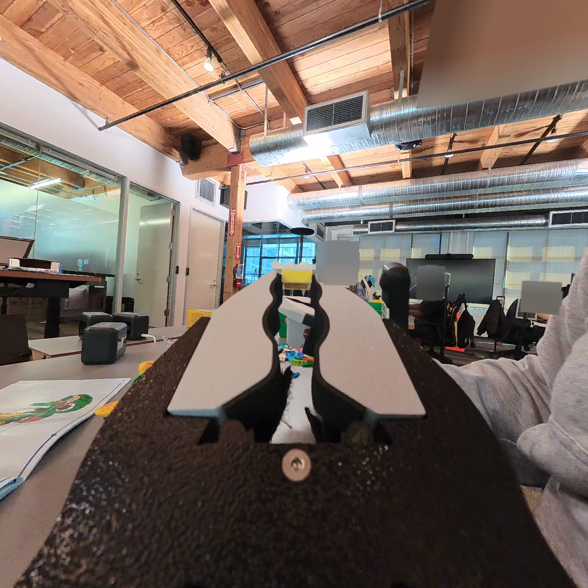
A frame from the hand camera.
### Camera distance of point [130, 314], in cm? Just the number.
59.6

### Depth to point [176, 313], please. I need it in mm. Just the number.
4643

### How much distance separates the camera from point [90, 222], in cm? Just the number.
347.4

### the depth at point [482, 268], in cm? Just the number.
499.5

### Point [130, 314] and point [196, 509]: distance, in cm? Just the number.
67.0

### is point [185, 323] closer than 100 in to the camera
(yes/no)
No

